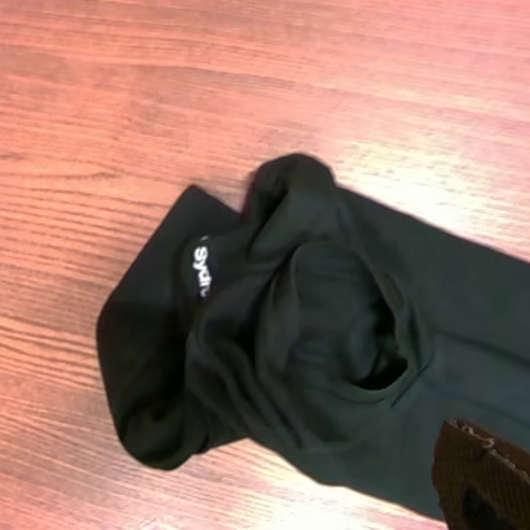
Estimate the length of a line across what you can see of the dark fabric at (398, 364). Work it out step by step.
Real span ~ 18.9 cm
Opposite edges: (375, 495), (423, 224)
Span in the image = sqrt((423 - 375)**2 + (495 - 224)**2) = 275 px
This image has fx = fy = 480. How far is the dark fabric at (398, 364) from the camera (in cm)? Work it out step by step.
Depth = focal length * real span / span in the image = 480 * 18.9 / 275 = 33.0 cm
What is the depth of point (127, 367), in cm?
32.2
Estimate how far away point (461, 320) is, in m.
0.322
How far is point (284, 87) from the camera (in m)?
0.343
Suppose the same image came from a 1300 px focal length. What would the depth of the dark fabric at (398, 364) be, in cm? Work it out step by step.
Depth = focal length * real span / span in the image = 1300 * 18.9 / 275 = 89.3 cm
